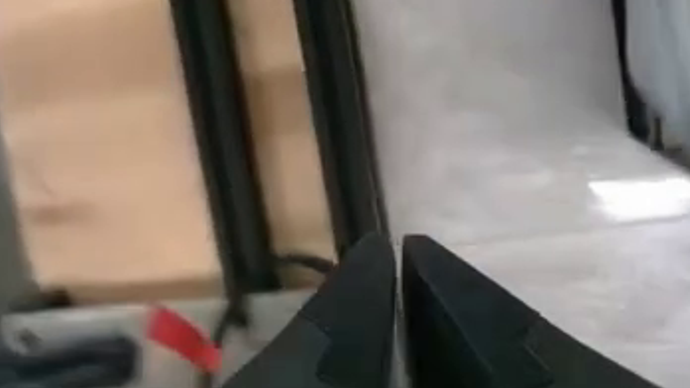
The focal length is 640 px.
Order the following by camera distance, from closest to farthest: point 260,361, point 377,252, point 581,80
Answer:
point 260,361 < point 377,252 < point 581,80

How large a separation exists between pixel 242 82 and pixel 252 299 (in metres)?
0.105

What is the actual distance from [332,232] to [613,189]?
0.122 metres

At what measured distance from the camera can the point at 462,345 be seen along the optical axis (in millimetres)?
71

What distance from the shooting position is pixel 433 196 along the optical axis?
0.947ft

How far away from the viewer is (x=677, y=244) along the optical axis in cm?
26.6

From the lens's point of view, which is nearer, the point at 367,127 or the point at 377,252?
the point at 377,252

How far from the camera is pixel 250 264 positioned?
0.311 m

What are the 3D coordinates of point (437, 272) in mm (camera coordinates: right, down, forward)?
(13, 11, 89)

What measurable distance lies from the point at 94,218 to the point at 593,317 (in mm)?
246

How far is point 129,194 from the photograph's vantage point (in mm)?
323

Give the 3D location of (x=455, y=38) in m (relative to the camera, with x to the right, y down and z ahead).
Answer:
(0.046, -0.066, 0.269)

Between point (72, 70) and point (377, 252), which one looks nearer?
point (377, 252)

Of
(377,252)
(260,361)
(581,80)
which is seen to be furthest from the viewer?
(581,80)

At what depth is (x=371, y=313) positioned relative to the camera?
0.249ft

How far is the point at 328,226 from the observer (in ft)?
0.974

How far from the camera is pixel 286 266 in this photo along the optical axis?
30.8cm

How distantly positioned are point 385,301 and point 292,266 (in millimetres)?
231

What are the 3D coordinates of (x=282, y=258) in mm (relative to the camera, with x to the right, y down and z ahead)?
(-30, 30, 307)

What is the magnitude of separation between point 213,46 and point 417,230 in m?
0.125

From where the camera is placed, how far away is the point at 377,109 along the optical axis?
0.285 meters

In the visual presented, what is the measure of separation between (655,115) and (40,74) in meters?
0.289
